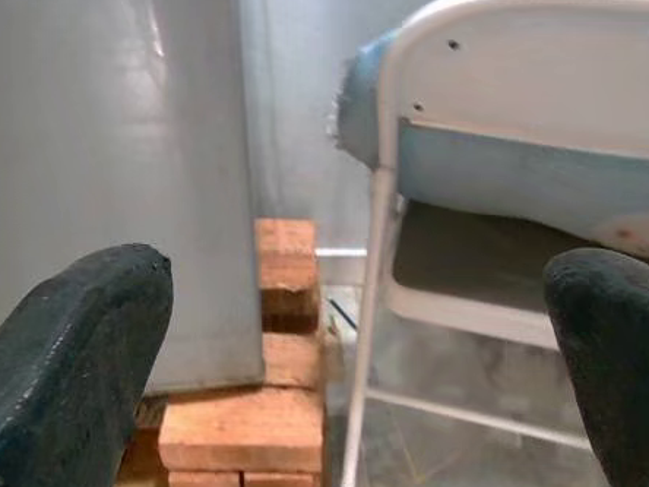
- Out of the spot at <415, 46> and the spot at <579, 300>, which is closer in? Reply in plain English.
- Pretty sure it's the spot at <579, 300>.
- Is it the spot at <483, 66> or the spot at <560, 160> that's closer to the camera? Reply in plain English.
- The spot at <483, 66> is nearer the lens.
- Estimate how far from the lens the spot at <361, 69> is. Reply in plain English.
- 599 mm from the camera.
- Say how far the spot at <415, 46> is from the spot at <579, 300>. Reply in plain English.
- roughly 447 mm
